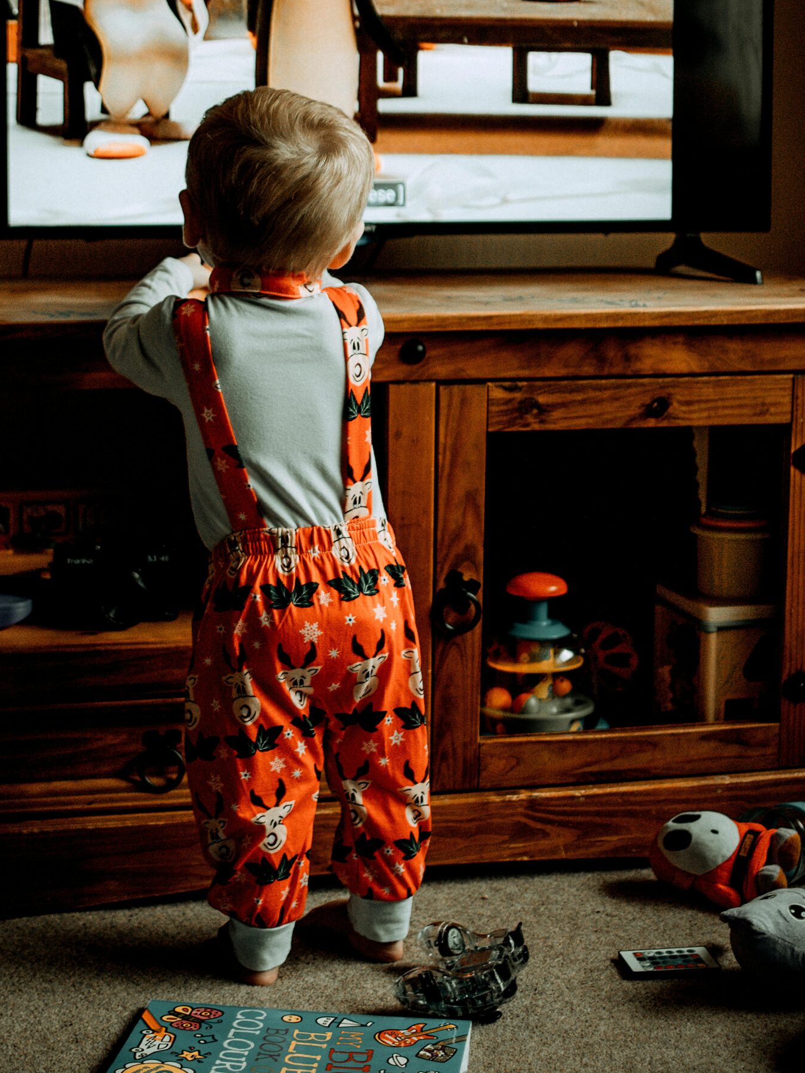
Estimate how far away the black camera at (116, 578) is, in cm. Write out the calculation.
Edges: (38, 591), (179, 592)
Real size across the view ≈ 13.5 cm
Size in the image = √((179 − 38)² + (592 − 591)²) = 141 px
Focal length ≈ 3530 px
Depth = focal length × real size / size in the image = 3530 × 13.5 / 141 = 338.0 cm
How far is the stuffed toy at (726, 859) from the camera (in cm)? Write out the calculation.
Edges: (651, 846), (795, 875)
Real size across the view ≈ 13.8 cm
Size in the image = √((795 − 651)² + (875 − 846)²) = 147 px
Depth = focal length × real size / size in the image = 3530 × 13.8 / 147 = 331.4 cm
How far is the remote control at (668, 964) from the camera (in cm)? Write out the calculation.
Edges: (618, 966), (717, 960)
Real size across the view ≈ 9.0 cm
Size in the image = √((717 − 618)² + (966 − 960)²) = 99 px
Depth = focal length × real size / size in the image = 3530 × 9.0 / 99 = 320.9 cm
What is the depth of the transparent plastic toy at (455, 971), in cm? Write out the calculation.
Edges: (395, 985), (517, 985)
Real size across the view ≈ 10.9 cm
Size in the image = 517 − 395 = 122 px
Depth = focal length × real size / size in the image = 3530 × 10.9 / 122 = 315.4 cm
